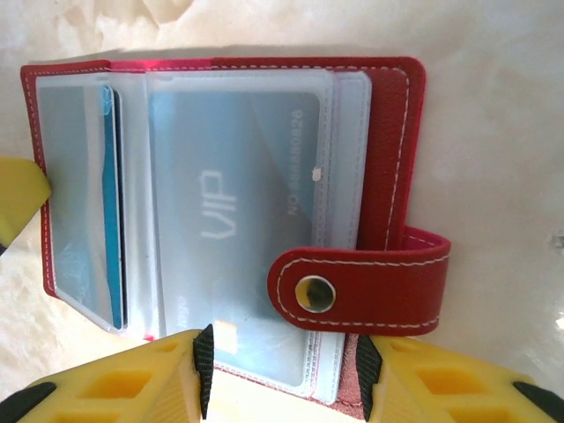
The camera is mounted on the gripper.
Prompt: Looking through the wrist camera, on which side of the gripper would you find the blue-edged credit card near x=110, y=203: right or left?
Response: Left

Prompt: A sideways reach starts at the pale card marked VIP near x=230, y=195 and ends at the blue-edged credit card near x=110, y=203. Which image direction is that, left or right?
Response: Left

